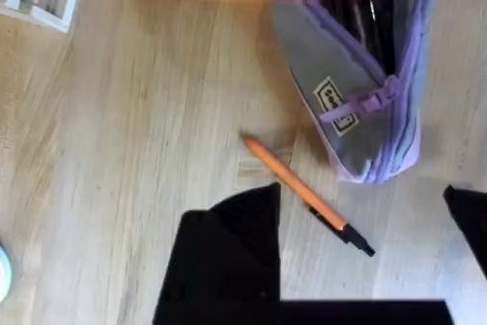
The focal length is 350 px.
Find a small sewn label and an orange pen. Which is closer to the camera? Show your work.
Small sewn label: at (327, 92), depth: about 25.9 cm
Orange pen: at (320, 208), depth: about 30.3 cm
Comparison: 25.9 < 30.3
Closer: small sewn label
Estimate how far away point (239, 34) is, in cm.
31.5
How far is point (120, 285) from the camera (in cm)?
34.4
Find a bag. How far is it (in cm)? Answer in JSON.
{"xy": [361, 92], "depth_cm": 23.4}
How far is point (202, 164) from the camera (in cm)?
32.6
